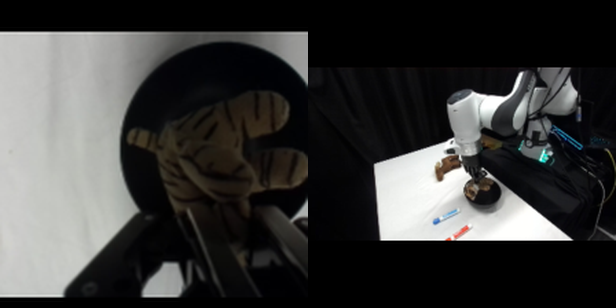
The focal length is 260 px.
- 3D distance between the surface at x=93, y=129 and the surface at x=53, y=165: 5.8 cm
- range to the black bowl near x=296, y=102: 21.7 cm
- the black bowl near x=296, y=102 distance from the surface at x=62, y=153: 23.4 cm
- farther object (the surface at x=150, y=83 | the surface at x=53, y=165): the surface at x=53, y=165
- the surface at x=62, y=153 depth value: 27.9 cm
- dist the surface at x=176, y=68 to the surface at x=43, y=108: 14.6 cm
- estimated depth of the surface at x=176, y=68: 21.9 cm
